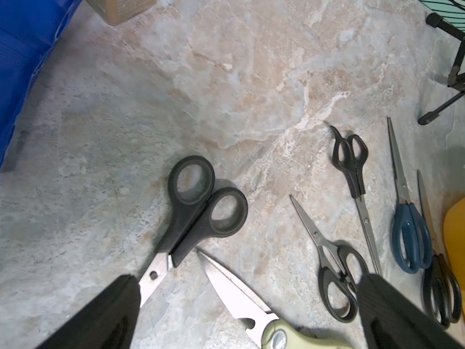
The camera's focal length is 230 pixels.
- Would a 5 cm advance of the TCP along its approach vector fall short of the small black scissors at [341, 277]? Return a boolean.
= true
- How far apart sideways are the gripper tips and the small black scissors at [341, 277], and in what direction in cm?
= right: 8.7
- After a 10 cm push forward along its pointing axis, is the end effector still shy of the large scissors at [194, 226]? Return a boolean.
= false
